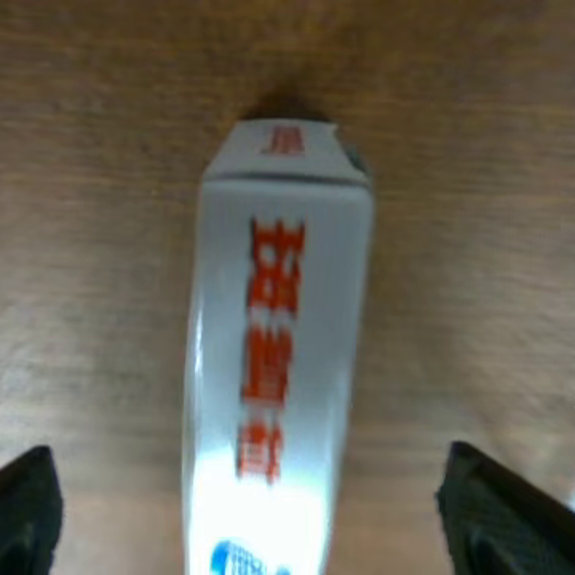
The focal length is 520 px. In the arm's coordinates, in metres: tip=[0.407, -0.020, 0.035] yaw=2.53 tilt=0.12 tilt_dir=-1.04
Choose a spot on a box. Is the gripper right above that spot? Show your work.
Box: at (288, 205)
Where the gripper would land: (272, 348)
Error right in the image ~ 0.005 m
Error up in the image ~ 0.050 m
Image right, in the arm's axes = (cos(yaw), sin(yaw)) = (cos(2.53), sin(2.53)) = (-0.819, 0.574)
Image up, in the arm's axes = (-sin(yaw), cos(yaw)) = (-0.574, -0.819)
Move = error right * image right + error up * image up = 0.005 * (-0.819, 0.574) + 0.050 * (-0.574, -0.819) = (-0.033, -0.038) m
Target = tip + move = (0.407, -0.020) + (-0.033, -0.038) = (0.374, -0.058) m
Distance to move = sqrt((-0.033)**2 + (-0.038)**2) = 0.050 m
Lined up (within 0.02 m)? 0.050 >= 0.02, so no
